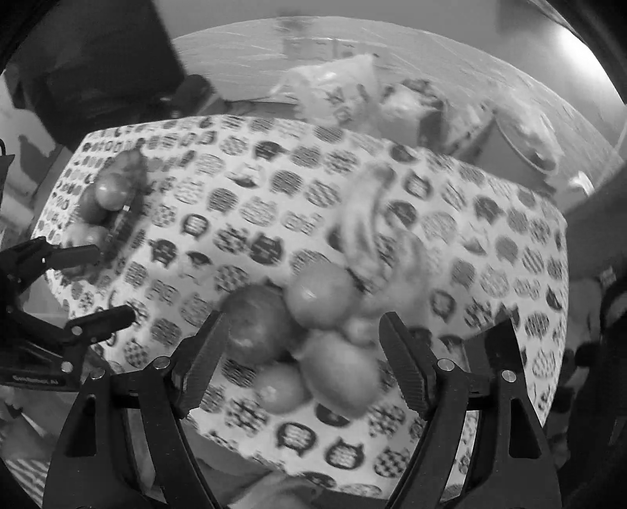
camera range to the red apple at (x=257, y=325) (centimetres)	18
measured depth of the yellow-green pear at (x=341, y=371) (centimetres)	17
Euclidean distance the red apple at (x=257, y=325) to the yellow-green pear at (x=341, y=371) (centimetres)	8
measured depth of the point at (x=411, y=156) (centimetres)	26
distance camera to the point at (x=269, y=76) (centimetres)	72
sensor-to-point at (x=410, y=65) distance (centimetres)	50
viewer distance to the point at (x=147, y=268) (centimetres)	26
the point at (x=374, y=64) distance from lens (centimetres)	55
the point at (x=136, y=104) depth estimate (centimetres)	63
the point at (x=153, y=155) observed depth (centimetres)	35
